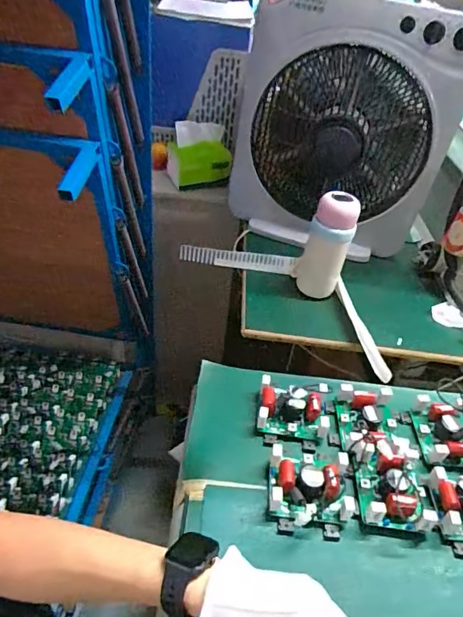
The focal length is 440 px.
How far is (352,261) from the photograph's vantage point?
0.903 meters

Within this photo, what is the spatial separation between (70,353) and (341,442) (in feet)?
2.886

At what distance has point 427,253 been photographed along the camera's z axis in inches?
35.69

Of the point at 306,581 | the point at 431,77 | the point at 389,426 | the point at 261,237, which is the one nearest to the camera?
the point at 306,581

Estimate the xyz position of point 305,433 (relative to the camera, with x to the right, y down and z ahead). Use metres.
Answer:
(0.091, 0.155, 0.549)

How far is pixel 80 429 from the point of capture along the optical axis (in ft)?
3.227

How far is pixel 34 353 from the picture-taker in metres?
1.233

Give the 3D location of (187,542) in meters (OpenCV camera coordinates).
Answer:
(-0.040, 0.216, 0.410)

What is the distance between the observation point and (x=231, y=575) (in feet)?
1.271

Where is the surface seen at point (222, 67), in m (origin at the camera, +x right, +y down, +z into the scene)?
(-0.022, -0.563, 1.038)

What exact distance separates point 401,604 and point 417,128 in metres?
0.709

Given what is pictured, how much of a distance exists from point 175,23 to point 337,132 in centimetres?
54.0

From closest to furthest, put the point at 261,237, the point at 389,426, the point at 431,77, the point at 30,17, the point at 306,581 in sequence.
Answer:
the point at 306,581 < the point at 389,426 < the point at 30,17 < the point at 431,77 < the point at 261,237

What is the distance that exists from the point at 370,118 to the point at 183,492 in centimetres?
67.1

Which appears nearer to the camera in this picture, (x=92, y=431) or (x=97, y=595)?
(x=97, y=595)

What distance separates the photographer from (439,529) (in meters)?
0.474

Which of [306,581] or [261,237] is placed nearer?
[306,581]

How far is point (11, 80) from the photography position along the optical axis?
660mm

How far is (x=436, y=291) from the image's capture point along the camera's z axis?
2.811 ft

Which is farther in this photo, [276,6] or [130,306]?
[130,306]

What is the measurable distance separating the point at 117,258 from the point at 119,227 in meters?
0.071

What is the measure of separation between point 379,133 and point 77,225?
0.577 m

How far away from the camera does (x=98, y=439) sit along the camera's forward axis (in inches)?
40.38
